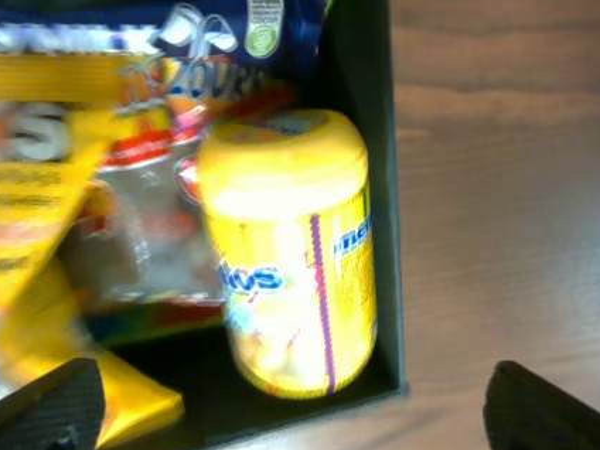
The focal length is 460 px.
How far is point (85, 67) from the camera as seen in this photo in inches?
5.25

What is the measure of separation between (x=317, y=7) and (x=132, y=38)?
5.6 centimetres

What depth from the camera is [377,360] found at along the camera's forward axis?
0.180m

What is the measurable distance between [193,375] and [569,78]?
23.0 cm

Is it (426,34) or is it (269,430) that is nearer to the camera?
(269,430)

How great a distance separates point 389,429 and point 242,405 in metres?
0.154

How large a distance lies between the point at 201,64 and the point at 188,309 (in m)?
0.101

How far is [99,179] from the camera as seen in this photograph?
147mm

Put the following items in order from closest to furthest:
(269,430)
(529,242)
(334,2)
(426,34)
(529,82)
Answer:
(334,2) → (269,430) → (426,34) → (529,82) → (529,242)

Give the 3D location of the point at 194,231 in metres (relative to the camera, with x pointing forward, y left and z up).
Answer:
(0.175, 0.040, -0.002)

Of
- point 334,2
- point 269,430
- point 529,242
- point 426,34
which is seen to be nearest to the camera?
point 334,2

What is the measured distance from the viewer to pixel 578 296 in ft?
0.948

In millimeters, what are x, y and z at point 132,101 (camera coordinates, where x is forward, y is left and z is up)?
(147, 54, 40)

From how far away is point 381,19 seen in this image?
12.6cm

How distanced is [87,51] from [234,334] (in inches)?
3.91

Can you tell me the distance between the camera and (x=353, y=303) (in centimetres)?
15.2

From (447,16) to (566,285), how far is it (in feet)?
0.590

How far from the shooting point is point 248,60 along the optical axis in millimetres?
142

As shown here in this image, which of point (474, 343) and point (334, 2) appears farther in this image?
point (474, 343)

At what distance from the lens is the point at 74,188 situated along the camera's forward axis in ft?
0.424

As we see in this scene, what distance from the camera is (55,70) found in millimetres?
127

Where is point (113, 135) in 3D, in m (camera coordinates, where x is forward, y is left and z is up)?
(0.144, 0.059, 0.028)
